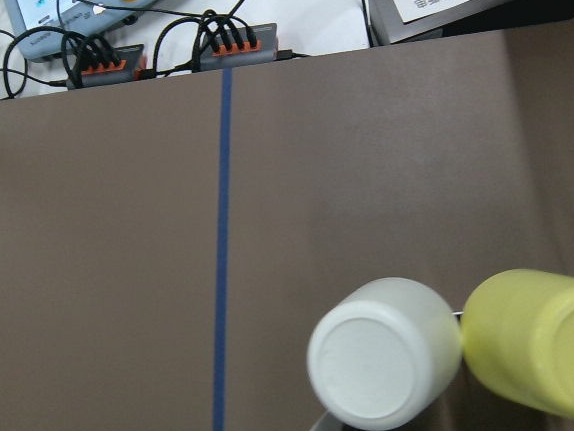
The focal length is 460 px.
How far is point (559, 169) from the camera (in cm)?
36.0
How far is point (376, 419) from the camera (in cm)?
20.1
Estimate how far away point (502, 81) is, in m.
0.386
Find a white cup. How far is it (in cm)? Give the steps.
Location: (383, 353)
Edges: (342, 302), (427, 405)
Apparent size = sqrt((427 - 342)^2 + (405 - 302)^2) = 134 px
Actual size: about 5.7 cm
Distance = focal length * actual size / apparent size = 460 * 5.7 / 134 = 19.6 cm
